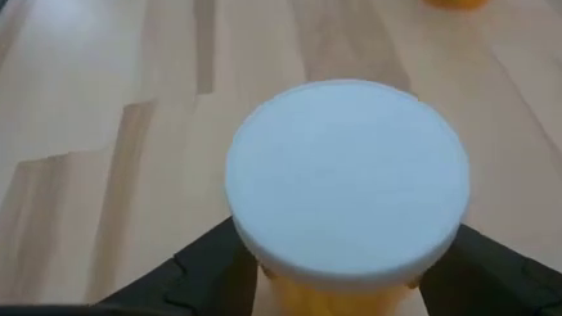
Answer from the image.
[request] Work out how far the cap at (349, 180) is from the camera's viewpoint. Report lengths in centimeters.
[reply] About 7.0 cm.
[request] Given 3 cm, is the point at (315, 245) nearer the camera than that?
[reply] nope
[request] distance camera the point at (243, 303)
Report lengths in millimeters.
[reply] Estimated at 87 mm.
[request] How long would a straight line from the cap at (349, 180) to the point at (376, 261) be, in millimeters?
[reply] Estimated: 15 mm.
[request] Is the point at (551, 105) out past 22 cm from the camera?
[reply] nope
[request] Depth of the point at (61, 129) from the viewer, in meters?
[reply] Close to 0.194 m.
